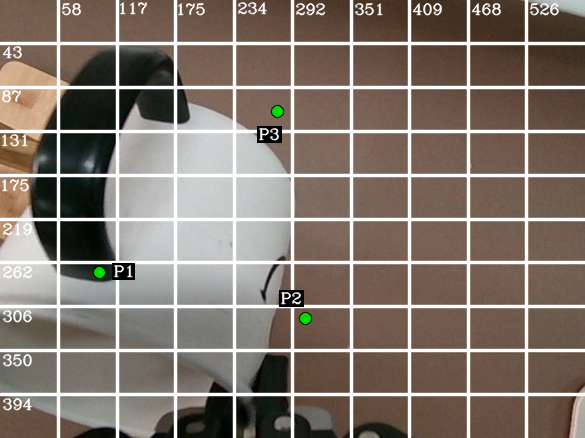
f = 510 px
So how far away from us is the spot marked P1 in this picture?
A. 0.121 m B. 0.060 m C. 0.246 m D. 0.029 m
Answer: A. 0.121 m
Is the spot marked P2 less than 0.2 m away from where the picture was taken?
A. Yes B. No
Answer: B. No
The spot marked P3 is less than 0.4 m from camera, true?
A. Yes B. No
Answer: B. No
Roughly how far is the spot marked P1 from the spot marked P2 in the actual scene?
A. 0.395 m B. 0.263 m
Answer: A. 0.395 m
